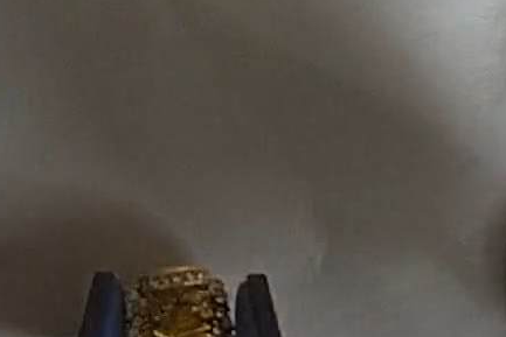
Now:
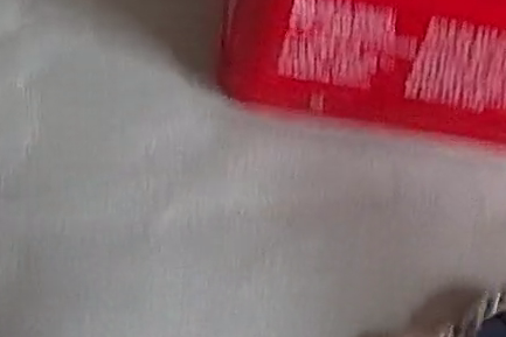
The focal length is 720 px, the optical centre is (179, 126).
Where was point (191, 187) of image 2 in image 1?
out of view
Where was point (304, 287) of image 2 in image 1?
out of view
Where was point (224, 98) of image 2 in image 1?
out of view
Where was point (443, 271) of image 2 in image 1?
out of view
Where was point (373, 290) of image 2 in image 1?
out of view
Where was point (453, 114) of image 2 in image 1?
out of view
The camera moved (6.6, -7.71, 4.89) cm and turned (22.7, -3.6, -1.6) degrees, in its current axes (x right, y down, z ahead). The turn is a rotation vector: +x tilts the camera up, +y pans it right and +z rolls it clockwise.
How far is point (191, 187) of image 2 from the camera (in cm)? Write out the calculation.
Match in image 1: out of view, so can't triangulate
Estimated depth ≈ 21.7 cm
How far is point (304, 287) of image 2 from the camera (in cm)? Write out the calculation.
Match in image 1: out of view, so can't triangulate
Estimated depth ≈ 19.5 cm
